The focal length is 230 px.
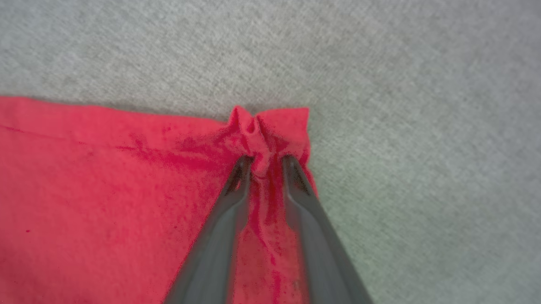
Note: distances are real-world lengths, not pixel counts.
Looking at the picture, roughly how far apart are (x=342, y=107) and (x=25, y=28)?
129 mm

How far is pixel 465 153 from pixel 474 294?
8.1 centimetres

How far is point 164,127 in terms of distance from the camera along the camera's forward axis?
84 mm

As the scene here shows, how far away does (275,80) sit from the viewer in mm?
89

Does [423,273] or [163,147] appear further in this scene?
[423,273]

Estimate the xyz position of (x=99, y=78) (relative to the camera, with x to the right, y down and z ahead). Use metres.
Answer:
(-0.067, -0.029, 0.084)

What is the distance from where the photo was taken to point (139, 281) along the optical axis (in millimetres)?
95

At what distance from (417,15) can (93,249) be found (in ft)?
0.544

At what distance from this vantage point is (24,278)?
0.298ft

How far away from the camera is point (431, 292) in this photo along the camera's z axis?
116mm

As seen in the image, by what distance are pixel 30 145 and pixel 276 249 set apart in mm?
109

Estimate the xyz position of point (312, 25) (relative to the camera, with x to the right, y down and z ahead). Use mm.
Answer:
(16, -49, 86)

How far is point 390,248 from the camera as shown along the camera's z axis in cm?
10.8

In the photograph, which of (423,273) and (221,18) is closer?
(221,18)

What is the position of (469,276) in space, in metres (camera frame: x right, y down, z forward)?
(0.103, 0.065, 0.117)

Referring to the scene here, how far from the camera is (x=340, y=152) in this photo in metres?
0.096

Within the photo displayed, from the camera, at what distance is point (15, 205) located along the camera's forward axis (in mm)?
86

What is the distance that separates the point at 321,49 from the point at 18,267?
0.160m

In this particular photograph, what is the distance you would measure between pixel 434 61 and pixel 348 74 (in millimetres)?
38

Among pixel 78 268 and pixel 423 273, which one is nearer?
pixel 78 268

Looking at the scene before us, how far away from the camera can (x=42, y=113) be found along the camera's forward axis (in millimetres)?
82
